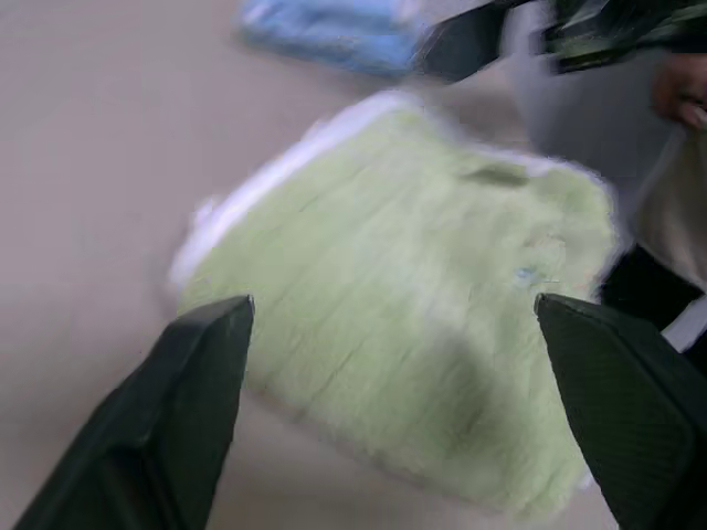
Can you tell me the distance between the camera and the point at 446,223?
0.525 feet

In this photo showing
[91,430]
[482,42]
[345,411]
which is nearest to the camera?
[91,430]

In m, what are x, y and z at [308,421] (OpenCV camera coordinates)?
(-0.012, 0.040, 0.114)

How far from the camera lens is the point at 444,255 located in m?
0.148

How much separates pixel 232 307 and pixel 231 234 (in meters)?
0.061

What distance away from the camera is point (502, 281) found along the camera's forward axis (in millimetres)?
142

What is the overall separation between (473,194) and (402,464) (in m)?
0.108

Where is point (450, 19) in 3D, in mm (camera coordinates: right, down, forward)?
(43, -110, 193)

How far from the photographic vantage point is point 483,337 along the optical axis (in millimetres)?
127

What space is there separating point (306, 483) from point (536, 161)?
6.02 inches

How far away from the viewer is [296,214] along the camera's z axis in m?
0.151

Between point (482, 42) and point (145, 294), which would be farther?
point (482, 42)

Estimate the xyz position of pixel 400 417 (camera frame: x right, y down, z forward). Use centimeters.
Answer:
(1.2, 4.0, 11.4)

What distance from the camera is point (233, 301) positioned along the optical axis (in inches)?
3.65

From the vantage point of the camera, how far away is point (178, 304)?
0.134 metres

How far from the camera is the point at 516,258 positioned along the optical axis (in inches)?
5.85

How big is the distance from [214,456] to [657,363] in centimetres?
7.2

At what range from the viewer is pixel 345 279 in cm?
13.3

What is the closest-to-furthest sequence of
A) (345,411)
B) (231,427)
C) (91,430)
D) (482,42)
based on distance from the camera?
(91,430) → (231,427) → (345,411) → (482,42)

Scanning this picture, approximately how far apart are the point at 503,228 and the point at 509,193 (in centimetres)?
2.2

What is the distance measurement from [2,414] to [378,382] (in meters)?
0.097

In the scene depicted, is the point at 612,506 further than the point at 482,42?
No
